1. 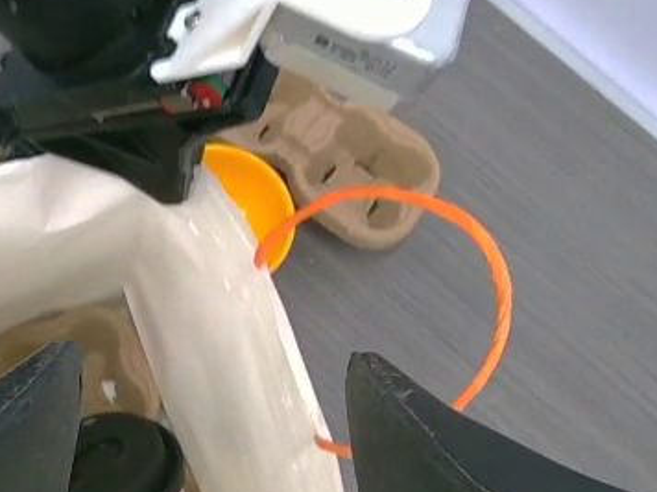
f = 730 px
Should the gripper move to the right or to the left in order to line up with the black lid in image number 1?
left

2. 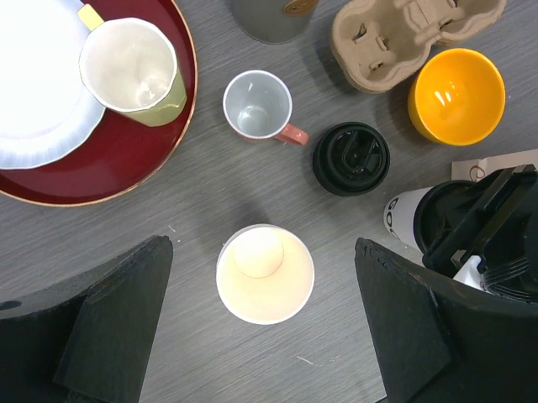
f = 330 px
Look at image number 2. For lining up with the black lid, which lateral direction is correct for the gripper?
right

